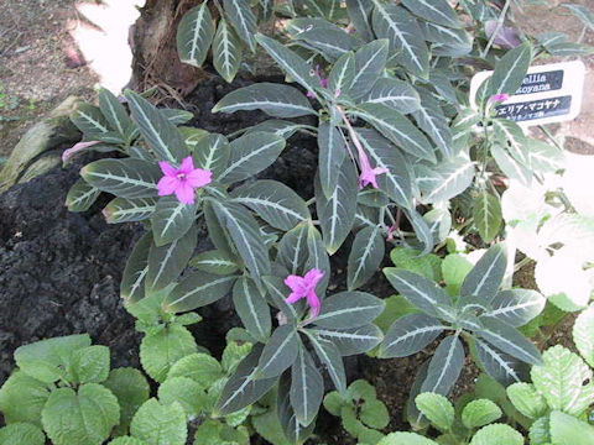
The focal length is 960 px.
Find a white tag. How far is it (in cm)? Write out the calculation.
Position in the image: (541, 94)
Edge pixels: (473, 105), (583, 88)
Apparent span = √((583 − 473)² + (105 − 88)²) = 111 px
Physical span ≈ 10.7 cm
Distance from the camera = focal length × physical span / apparent span = 960 × 10.7 / 111 = 92.5 cm
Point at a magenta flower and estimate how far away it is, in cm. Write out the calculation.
Position in the image: (182, 179)
Edge pixels: (157, 184), (212, 176)
Apparent span = √((212 − 157)² + (184 − 176)²) = 56 px
Physical span ≈ 3.9 cm
Distance from the camera = focal length × physical span / apparent span = 960 × 3.9 / 56 = 66.9 cm
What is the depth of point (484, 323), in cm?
77.5
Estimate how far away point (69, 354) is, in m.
0.800
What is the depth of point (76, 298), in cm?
87.1
